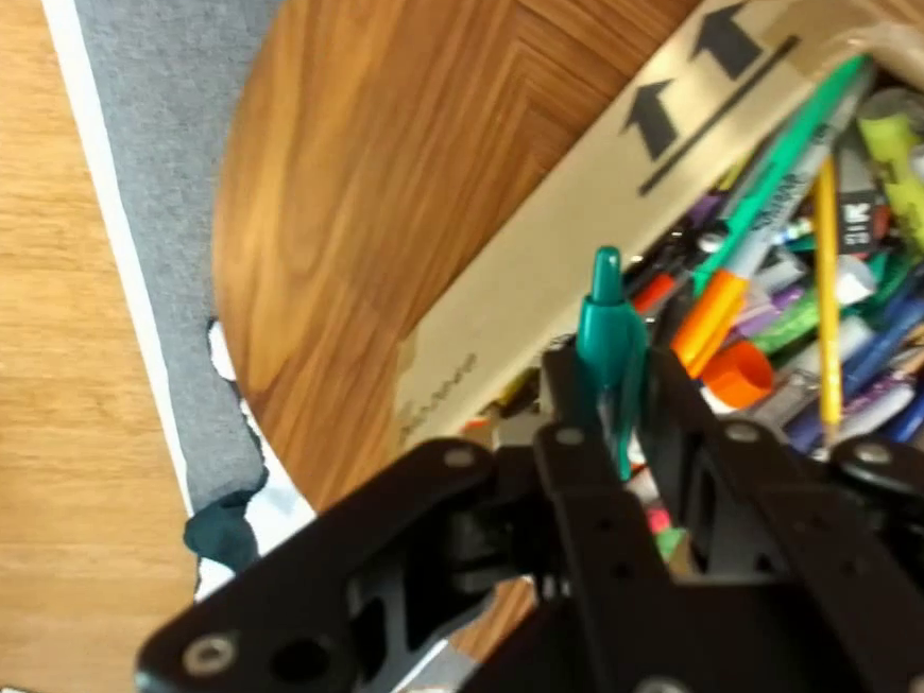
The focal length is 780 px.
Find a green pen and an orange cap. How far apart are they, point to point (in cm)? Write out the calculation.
Green pen: at (603, 330), depth ≈ 15.7 cm
Orange cap: at (736, 374), depth ≈ 33.5 cm
Offset in the image plane ≈ 9.0 cm
Depth offset = 33.5 − 15.7 = 17.8 cm
Total distance = √(offset in the image plane² + depth offset²) = √(9.0² + 17.8²) = 19.9 cm
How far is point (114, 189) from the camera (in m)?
0.888
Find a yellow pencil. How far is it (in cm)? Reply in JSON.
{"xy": [826, 306], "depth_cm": 31.5}
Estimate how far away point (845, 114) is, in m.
0.271
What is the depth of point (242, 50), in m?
0.771
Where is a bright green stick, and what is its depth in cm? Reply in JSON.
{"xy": [779, 169], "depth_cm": 27.9}
